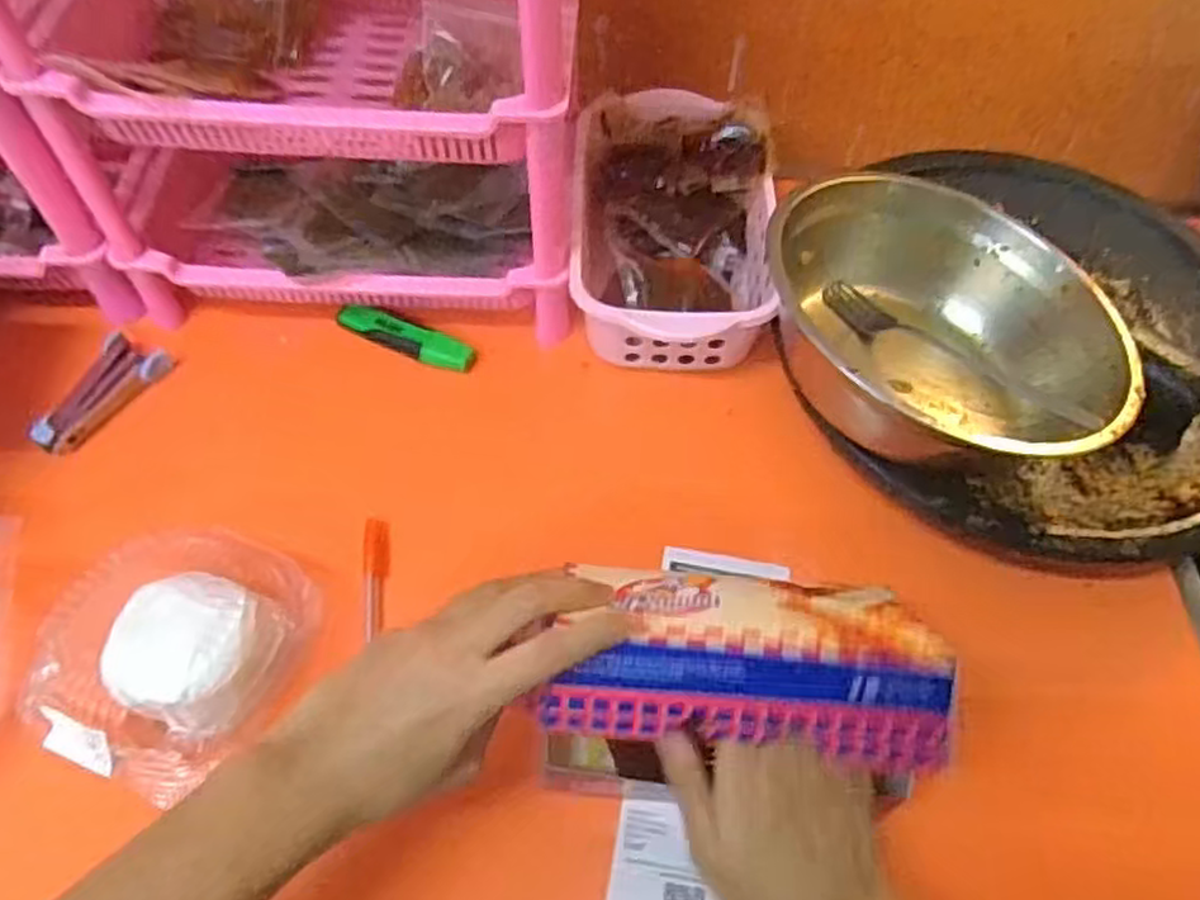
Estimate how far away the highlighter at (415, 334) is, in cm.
60.0
